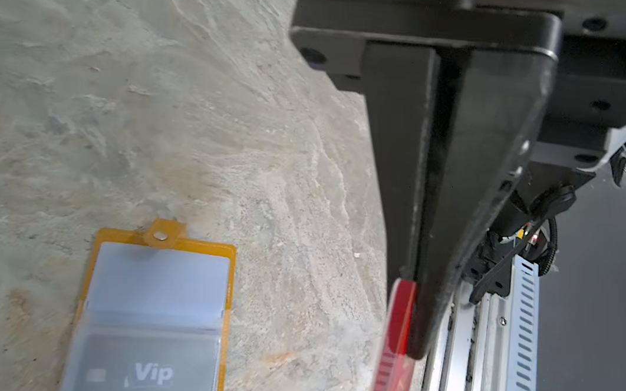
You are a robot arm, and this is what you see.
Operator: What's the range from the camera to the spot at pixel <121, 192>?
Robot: 386 millimeters
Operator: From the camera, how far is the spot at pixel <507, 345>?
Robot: 398 millimeters
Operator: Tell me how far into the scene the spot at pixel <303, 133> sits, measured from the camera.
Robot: 485 millimeters
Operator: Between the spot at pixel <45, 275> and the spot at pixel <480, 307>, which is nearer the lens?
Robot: The spot at pixel <45, 275>
